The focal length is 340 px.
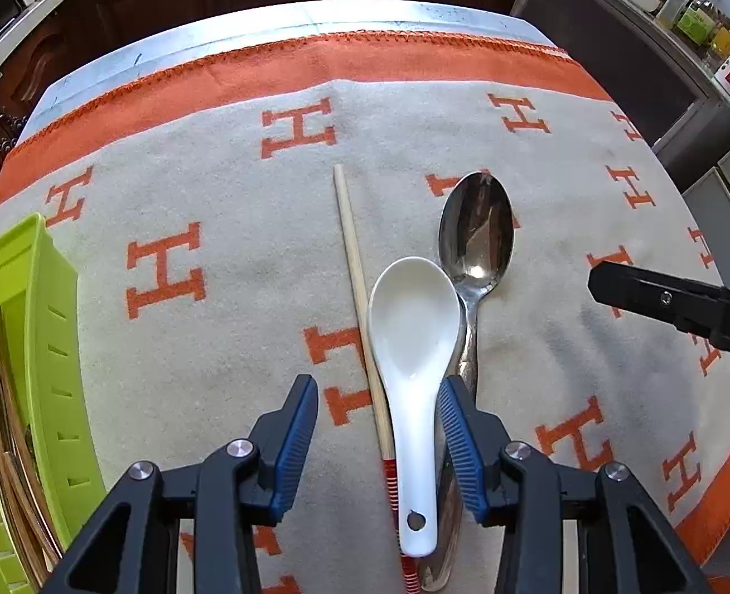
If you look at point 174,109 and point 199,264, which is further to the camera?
point 174,109

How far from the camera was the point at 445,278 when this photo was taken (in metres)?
0.151

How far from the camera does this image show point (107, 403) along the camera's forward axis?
0.126 meters

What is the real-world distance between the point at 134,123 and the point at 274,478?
25.4cm

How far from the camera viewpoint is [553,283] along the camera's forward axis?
6.76 inches

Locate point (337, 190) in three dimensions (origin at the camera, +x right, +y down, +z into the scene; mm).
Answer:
(-15, -56, 175)

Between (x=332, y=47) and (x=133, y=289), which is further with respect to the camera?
(x=332, y=47)

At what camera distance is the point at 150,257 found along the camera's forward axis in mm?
154

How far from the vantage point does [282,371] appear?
0.142 metres

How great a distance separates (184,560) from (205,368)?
3.71 inches

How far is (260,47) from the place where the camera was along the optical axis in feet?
0.732

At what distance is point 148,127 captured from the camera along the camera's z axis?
0.186m

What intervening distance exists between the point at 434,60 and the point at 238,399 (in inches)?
11.43

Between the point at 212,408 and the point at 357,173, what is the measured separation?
141mm

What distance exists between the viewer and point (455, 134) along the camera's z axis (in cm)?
20.5

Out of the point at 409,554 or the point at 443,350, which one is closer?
the point at 409,554

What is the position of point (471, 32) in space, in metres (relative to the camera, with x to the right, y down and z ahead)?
(0.116, -0.295, 0.284)

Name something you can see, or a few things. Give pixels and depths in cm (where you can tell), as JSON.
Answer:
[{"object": "lime green tray", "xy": [36, 311]}, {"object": "single chopstick", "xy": [357, 278], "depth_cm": 15.7}, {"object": "table", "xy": [432, 13], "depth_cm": 29.4}, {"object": "white ceramic spoon", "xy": [412, 322], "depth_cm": 14.9}, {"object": "metal spoon", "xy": [477, 228], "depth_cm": 15.5}, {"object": "grey blanket", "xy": [242, 267], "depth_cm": 15.7}]
